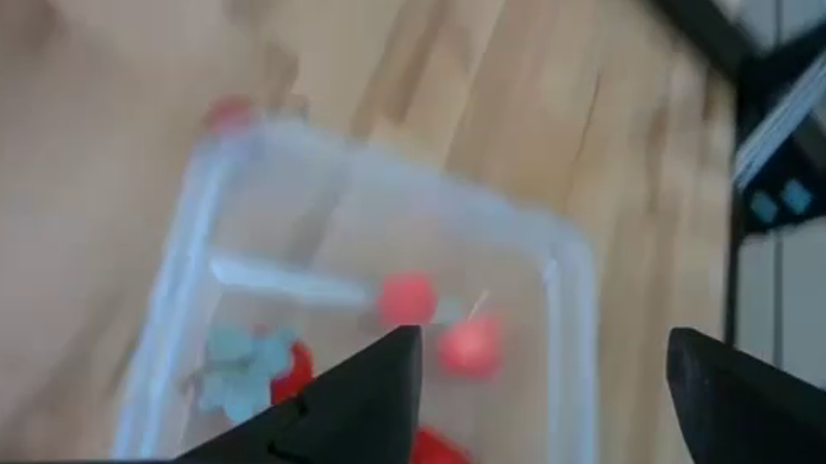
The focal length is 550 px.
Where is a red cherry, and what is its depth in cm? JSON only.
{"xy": [408, 293], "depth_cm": 26.0}
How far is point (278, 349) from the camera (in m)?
0.197
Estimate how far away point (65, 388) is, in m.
0.181
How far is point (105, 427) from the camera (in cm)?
18.5
